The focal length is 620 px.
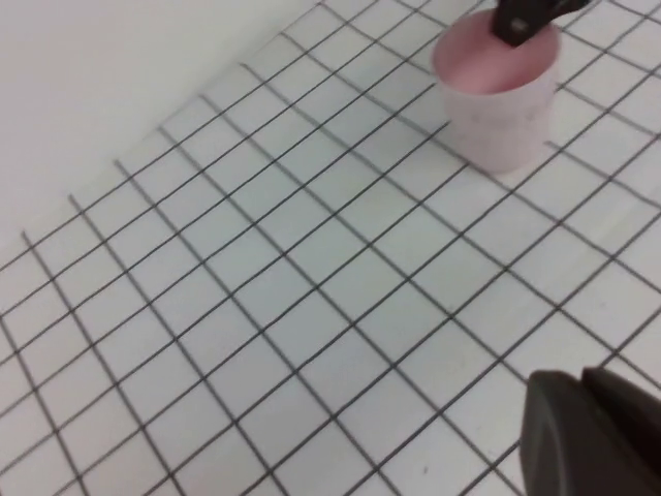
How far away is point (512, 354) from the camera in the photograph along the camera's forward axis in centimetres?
40.6

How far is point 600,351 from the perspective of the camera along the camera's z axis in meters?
0.40

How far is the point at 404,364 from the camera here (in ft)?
1.38

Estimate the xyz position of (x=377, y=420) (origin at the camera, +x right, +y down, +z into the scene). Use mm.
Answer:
(32, 101, 402)

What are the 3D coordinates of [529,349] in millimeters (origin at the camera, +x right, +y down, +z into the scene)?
(130, 57, 406)

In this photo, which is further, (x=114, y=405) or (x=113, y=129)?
(x=113, y=129)

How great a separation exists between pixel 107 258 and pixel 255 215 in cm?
13.2

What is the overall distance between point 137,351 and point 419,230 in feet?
0.77

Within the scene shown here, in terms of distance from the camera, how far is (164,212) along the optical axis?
557 mm

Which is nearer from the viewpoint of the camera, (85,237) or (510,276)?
(510,276)

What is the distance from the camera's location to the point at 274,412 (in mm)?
422

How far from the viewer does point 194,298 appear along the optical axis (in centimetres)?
49.3

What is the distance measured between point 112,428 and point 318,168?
266mm

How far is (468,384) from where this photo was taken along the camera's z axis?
1.317ft

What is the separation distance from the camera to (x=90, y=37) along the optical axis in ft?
1.65

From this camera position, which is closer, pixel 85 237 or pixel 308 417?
pixel 308 417

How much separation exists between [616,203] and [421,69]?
0.742ft

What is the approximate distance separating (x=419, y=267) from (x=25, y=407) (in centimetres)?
30.9

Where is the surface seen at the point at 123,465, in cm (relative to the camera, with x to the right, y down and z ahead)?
(-13.6, 13.6, 42.3)

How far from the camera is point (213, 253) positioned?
1.695 ft

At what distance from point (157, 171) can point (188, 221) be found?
7.8 centimetres
